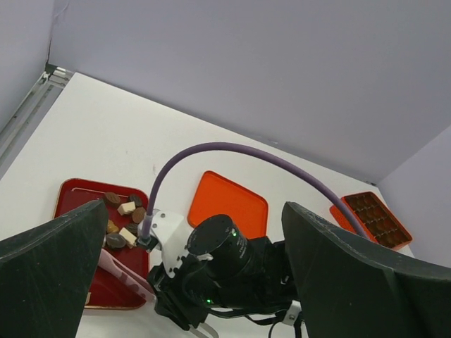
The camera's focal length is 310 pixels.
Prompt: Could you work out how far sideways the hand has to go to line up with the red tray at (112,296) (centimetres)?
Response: 14.3 cm left

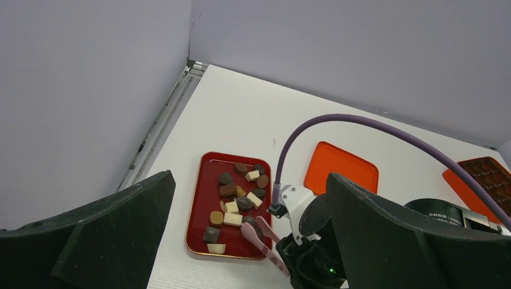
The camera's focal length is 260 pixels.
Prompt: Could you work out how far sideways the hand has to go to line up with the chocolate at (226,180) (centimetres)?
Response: 7.0 cm left

